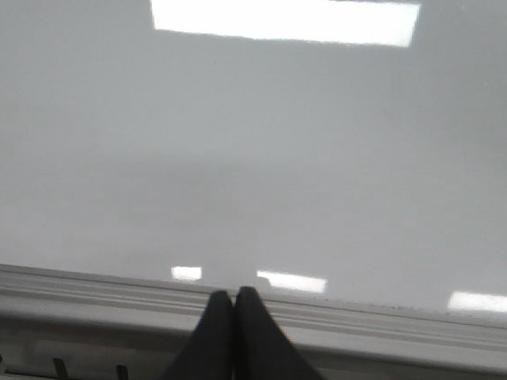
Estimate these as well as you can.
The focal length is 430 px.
Query: Would the gripper still be short of the ledge at (64, 288) after advancing 20 mm in the direction it points?
Result: Yes.
Query: Does the ledge at (64, 288) appear on the right-hand side relative to the gripper?
Result: No.
